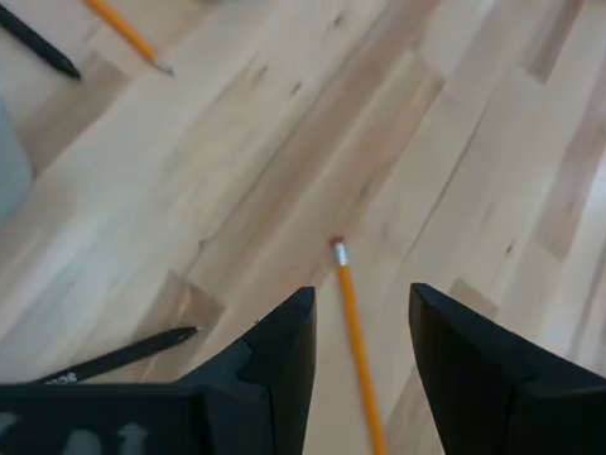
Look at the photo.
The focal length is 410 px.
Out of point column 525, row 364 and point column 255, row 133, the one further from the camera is point column 255, row 133.
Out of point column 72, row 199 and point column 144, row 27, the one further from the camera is point column 144, row 27.
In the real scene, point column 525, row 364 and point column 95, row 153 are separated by 255 mm, point to point.
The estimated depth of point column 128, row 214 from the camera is 248 mm.
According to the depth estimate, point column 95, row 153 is 250 mm from the camera.
